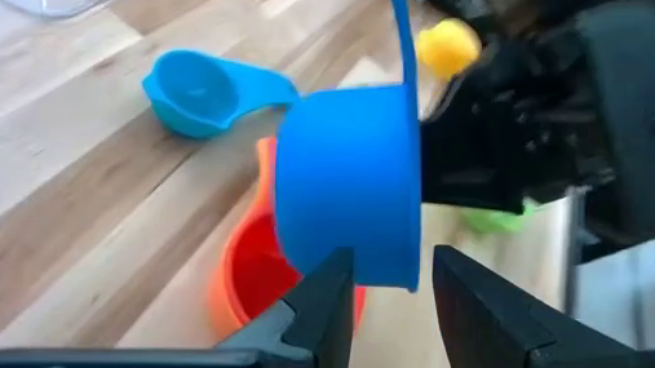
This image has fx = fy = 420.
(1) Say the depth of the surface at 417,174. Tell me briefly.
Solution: Maybe 115 mm.
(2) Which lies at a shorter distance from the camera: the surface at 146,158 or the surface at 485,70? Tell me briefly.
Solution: The surface at 485,70, by the look of it.
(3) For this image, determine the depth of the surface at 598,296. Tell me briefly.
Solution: 1906 mm, roughly.
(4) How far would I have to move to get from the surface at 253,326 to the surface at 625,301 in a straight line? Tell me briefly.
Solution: Approximately 2544 mm.
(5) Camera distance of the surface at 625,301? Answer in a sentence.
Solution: I'd estimate 2003 mm.
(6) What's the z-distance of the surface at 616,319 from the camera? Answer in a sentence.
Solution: It's roughly 1895 mm from the lens.
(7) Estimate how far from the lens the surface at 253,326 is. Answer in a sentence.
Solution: It's roughly 64 mm from the lens.
